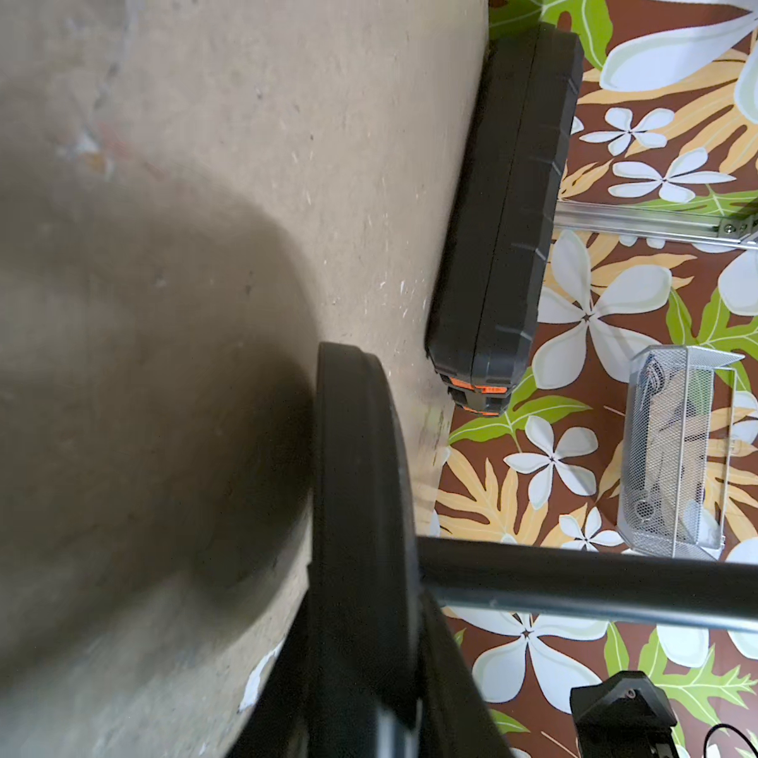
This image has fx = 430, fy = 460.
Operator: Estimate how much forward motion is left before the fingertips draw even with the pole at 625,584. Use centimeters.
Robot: 1.1 cm.
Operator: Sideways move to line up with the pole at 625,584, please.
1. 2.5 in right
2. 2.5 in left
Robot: 1.
